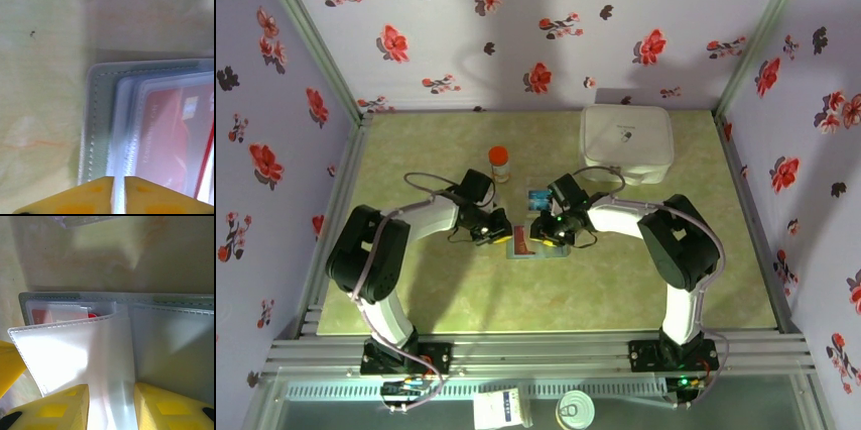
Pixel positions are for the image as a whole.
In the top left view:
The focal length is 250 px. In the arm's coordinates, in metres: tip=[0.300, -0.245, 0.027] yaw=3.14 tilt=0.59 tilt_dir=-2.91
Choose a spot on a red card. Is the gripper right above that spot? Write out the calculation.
Red card: at (173, 133)
Spot straight below the gripper: (111, 164)
Error right in the picture ≈ 0.030 m
Error up in the picture ≈ 0.007 m
Picture right, in the arm's axes = (cos(yaw), sin(yaw)) = (cos(3.14), sin(3.14)) = (-1.000, 0.002)
Picture up, in the arm's axes = (-sin(yaw), cos(yaw)) = (-0.002, -1.000)
Move = error right × picture right + error up × picture up = 0.030 × (-1.000, 0.002) + 0.007 × (-0.002, -1.000) = (-0.030, -0.007) m
New position = tip + move = (0.300, -0.245) + (-0.030, -0.007) = (0.270, -0.252) m
Length of the move = √((-0.030)² + (-0.007)²) = 0.031 m
Lined up (within 0.02 m)? 0.031 ≥ 0.02, so no
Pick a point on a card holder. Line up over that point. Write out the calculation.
Card holder: at (94, 127)
Spot straight below the gripper: (111, 164)
Error right in the picture ≈ -0.005 m
Error up in the picture ≈ 0.017 m
Picture right, in the arm's axes = (cos(yaw), sin(yaw)) = (cos(3.14), sin(3.14)) = (-1.000, 0.002)
Picture up, in the arm's axes = (-sin(yaw), cos(yaw)) = (-0.002, -1.000)
Move = error right × picture right + error up × picture up = -0.005 × (-1.000, 0.002) + 0.017 × (-0.002, -1.000) = (0.005, -0.017) m
New position = tip + move = (0.300, -0.245) + (0.005, -0.017) = (0.305, -0.262) m
Length of the move = √(0.005² + (-0.017)²) = 0.018 m
Lined up already (within 0.02 m)? 0.018 < 0.02, so yes
